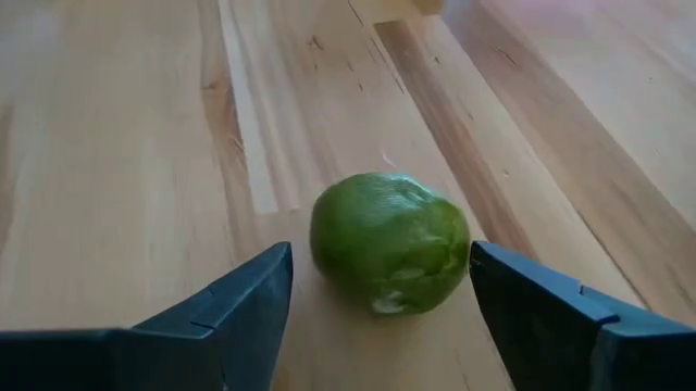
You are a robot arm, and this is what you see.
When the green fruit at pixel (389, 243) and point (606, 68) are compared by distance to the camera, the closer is the green fruit at pixel (389, 243).
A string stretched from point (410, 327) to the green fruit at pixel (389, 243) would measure 0.04 m.
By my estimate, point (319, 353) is 0.12 m from the camera.
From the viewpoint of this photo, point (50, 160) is 0.15 m away.
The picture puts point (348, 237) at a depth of 0.10 m.
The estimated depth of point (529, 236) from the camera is 0.14 m.
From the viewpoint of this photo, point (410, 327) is 0.12 m away.
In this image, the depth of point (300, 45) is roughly 0.20 m.
